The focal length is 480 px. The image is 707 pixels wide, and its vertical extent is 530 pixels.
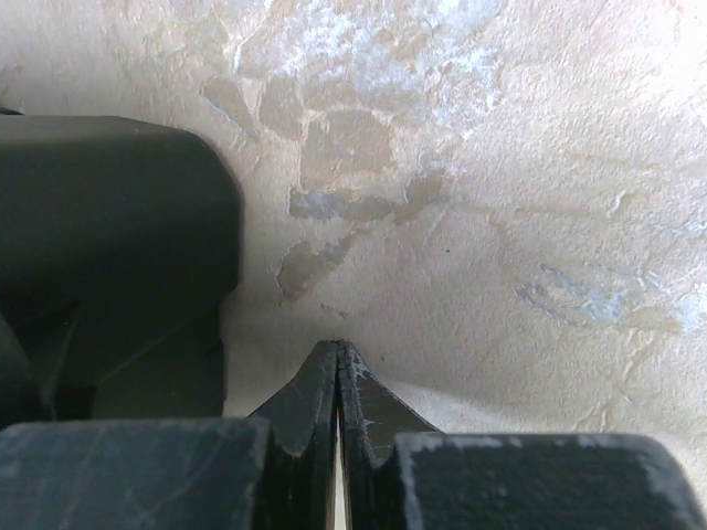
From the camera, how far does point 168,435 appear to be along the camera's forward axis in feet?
0.109

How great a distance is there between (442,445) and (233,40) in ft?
0.431

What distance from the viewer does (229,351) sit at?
17.5 centimetres

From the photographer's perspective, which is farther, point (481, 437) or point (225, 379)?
point (225, 379)

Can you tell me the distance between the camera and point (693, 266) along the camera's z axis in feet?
0.336

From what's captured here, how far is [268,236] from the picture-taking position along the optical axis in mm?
150

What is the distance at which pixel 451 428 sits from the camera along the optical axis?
0.143 meters

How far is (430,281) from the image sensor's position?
0.428 feet

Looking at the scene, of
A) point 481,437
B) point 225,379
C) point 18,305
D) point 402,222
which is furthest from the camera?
point 225,379

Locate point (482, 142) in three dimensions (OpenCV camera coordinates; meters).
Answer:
(0.030, -0.029, 0.113)

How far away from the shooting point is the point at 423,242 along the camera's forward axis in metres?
0.128

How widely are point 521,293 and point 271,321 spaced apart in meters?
0.081

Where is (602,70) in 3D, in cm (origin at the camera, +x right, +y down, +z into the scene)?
(5.1, -4.0, 9.9)

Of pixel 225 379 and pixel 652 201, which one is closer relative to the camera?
pixel 652 201

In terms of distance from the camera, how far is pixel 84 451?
3.2 cm

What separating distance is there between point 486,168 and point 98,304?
94mm

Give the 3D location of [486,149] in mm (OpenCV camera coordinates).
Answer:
(31, -27, 113)

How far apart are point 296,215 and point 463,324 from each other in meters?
0.057

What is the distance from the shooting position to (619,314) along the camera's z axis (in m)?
0.112

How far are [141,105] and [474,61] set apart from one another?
0.352 ft

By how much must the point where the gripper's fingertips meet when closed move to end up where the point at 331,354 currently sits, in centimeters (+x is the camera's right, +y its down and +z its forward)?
(-0.1, -0.5, -2.2)

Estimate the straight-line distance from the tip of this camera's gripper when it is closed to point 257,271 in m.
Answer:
0.038

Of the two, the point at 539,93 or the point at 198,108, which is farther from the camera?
the point at 198,108

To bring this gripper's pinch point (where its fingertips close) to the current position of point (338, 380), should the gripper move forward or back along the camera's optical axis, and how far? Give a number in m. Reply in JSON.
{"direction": "back", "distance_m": 0.034}

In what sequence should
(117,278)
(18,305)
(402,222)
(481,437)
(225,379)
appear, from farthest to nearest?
(225,379), (402,222), (117,278), (18,305), (481,437)

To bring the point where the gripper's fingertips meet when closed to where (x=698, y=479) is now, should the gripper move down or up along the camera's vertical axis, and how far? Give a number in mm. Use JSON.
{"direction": "down", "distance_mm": 24}

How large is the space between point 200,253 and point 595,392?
0.364 feet
